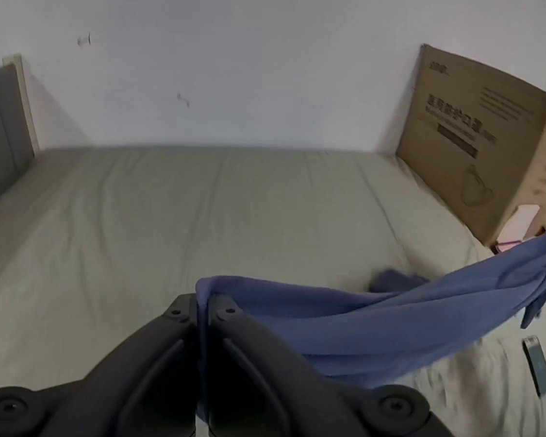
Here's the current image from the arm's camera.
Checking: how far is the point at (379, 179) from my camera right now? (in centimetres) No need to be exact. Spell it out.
Ninety-five centimetres.
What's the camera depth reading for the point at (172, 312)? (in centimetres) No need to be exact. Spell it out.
Ten centimetres.
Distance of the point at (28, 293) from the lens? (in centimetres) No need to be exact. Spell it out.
Thirty-six centimetres.
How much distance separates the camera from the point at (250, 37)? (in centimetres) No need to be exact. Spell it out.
Seventy-five centimetres.
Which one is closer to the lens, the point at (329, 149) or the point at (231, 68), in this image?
The point at (231, 68).
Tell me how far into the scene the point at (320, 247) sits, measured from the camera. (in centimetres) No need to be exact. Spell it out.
Sixty-two centimetres.
